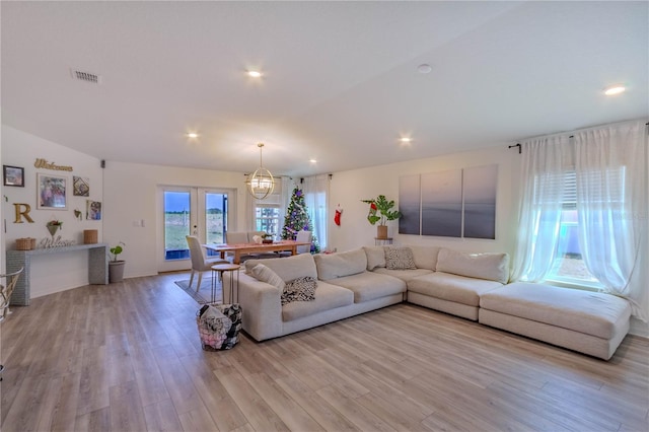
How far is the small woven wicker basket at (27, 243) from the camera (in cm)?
429.7
